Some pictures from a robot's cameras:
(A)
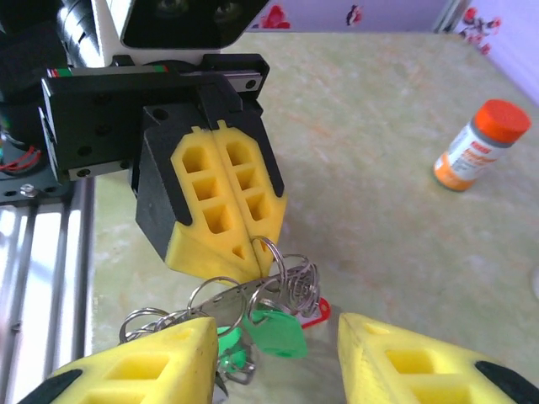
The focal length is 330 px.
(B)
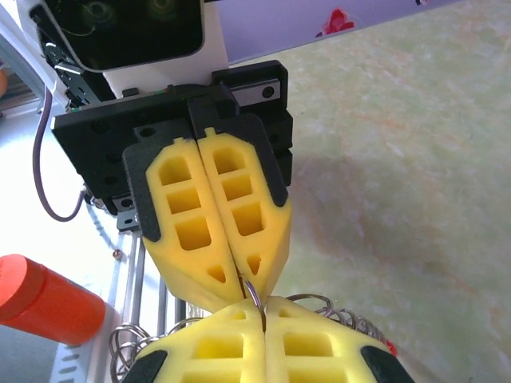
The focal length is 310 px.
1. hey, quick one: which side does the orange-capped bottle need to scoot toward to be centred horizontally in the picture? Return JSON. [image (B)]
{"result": "right"}
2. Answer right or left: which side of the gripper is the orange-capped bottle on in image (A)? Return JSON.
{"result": "right"}
